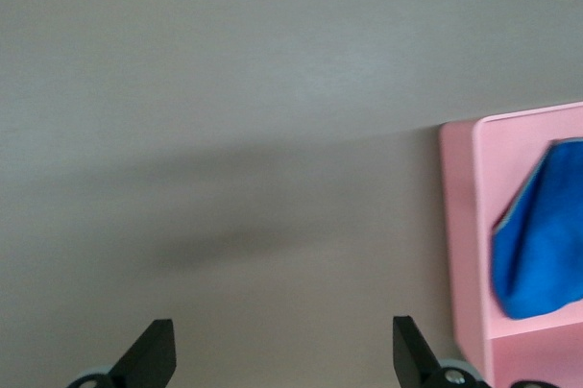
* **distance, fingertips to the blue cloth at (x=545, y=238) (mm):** 397
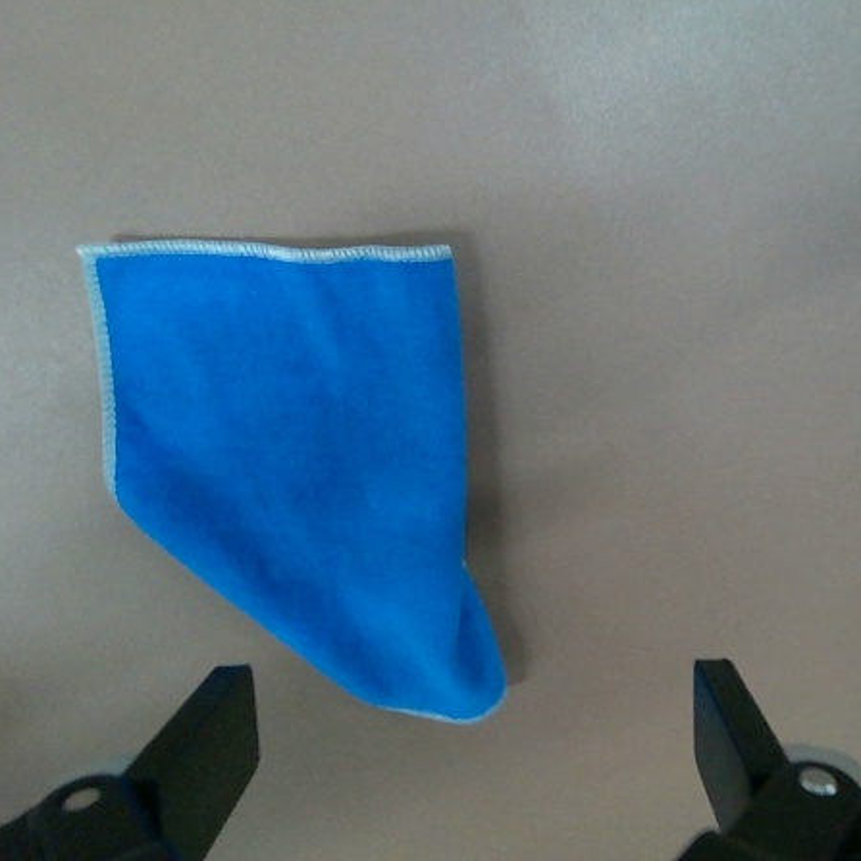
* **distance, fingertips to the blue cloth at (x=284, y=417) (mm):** 227
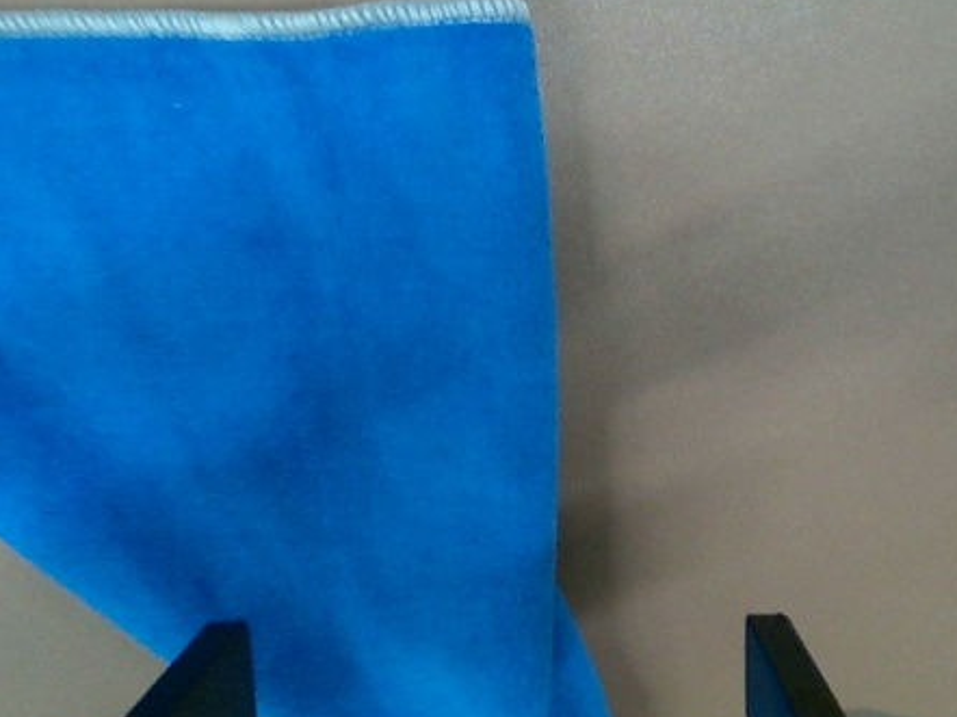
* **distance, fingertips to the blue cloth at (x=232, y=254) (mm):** 127
